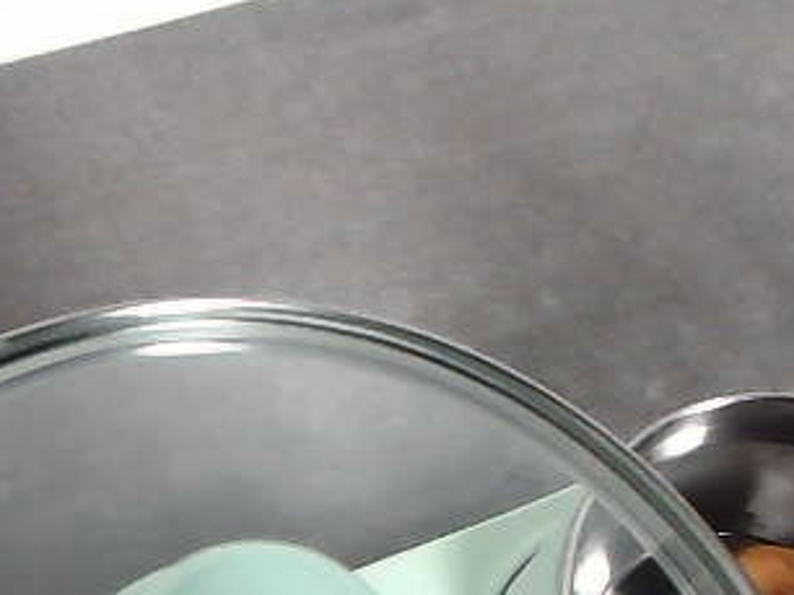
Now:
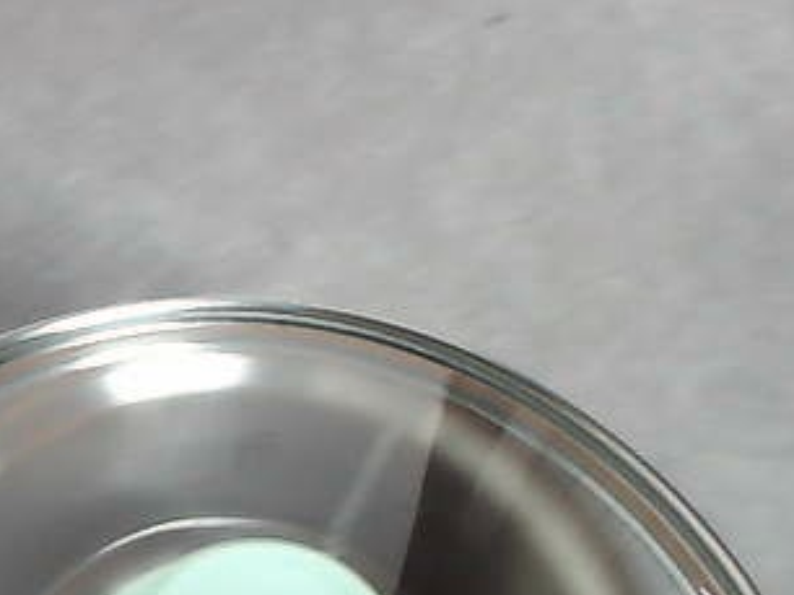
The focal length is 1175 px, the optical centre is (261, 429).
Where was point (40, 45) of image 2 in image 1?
[629, 196]
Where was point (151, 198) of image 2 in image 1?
[686, 326]
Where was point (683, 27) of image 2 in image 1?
out of view
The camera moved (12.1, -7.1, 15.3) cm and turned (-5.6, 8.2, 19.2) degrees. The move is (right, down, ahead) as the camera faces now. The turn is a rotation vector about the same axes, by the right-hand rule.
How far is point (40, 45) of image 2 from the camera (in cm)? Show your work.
Match in image 1: (629, 196)
Lens distortion: small
With the camera's turn undone = (629, 196) rotated by (5.6, -8.2, -19.2) degrees = (347, 3)
Disparity in x = 347 - 40 = 307 px
Pixels from centre = 347 - 261 = 86 px
Depth = (focal length · move right - pixels from centre · move ahead) / disparity = (1175 · 12.1 - 86 · 15.3) / 307 = (14217.5 - 1315.8) / 307 = 12901.7 / 307 = 42.0 cm
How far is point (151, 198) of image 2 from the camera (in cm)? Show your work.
Match in image 1: (686, 326)
Lens distortion: small
With the camera's turn undone = (686, 326) rotated by (5.6, -8.2, -19.2) degrees = (438, 112)
Disparity in x = 438 - 151 = 287 px
Pixels from centre = 438 - 261 = 177 px
Depth = (focal length · move right - pixels from centre · move ahead) / disparity = (1175 · 12.1 - 177 · 15.3) / 287 = (14217.5 - 2708.1) / 287 = 11509.4 / 287 = 40.1 cm
